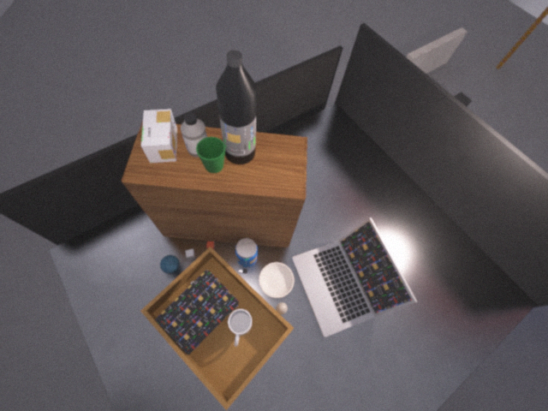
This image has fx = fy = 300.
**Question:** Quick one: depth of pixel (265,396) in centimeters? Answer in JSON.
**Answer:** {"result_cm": 94.5}

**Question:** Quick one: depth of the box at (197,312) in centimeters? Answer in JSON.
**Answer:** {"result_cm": 94.0}

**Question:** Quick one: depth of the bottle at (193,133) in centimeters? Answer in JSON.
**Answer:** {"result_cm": 75.5}

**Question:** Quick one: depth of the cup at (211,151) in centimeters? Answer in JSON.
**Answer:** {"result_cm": 81.5}

